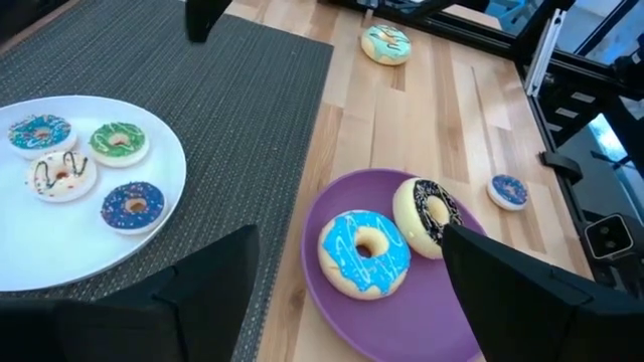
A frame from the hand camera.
distance from fingertips to the white plate near <61, 245> (inches)	10.3
forward reach from the gripper tips to the blue-iced donut near <133, 209> (inches)	5.8
the blue sprinkled mini donut near <506, 189> lateral offset from the gripper axis (inches; use signs: + is right)	8.3
the blue-iced donut near <133, 209> lateral position vs fingertips (inches; positive means right)	-6.6
